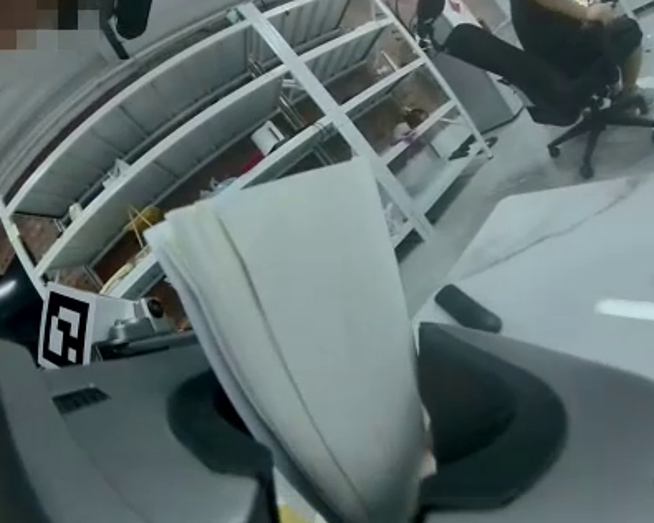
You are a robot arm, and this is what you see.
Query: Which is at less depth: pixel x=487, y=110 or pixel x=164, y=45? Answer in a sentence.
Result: Looking at pixel x=487, y=110 and pixel x=164, y=45, what sits nearer the lens is pixel x=164, y=45.
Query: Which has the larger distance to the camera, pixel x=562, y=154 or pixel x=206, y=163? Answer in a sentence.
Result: Of pixel x=562, y=154 and pixel x=206, y=163, the more distant from the viewpoint is pixel x=206, y=163.
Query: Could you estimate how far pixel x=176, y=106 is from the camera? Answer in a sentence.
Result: The z-distance from the camera to pixel x=176, y=106 is 1.47 meters.
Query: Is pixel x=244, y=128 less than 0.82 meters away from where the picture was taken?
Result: No
